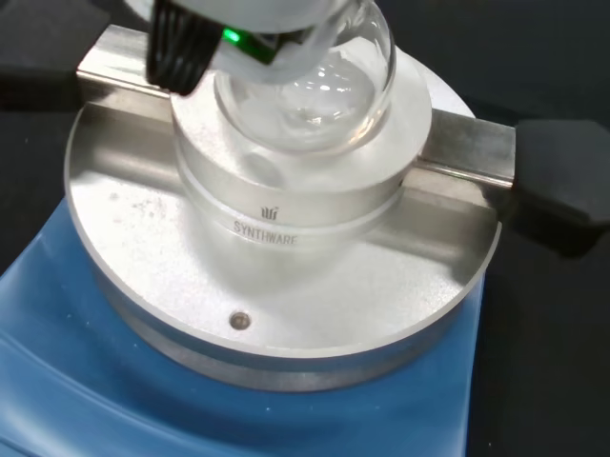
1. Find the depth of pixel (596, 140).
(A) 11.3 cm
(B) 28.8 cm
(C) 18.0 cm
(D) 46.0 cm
(C)
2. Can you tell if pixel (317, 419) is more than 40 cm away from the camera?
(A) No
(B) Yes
(A)
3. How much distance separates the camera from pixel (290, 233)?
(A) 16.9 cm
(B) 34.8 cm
(A)
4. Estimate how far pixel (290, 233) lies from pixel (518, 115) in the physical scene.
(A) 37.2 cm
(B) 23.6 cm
(B)
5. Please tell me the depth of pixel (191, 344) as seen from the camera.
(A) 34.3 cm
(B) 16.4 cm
(B)
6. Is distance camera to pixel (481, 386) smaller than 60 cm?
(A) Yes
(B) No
(A)
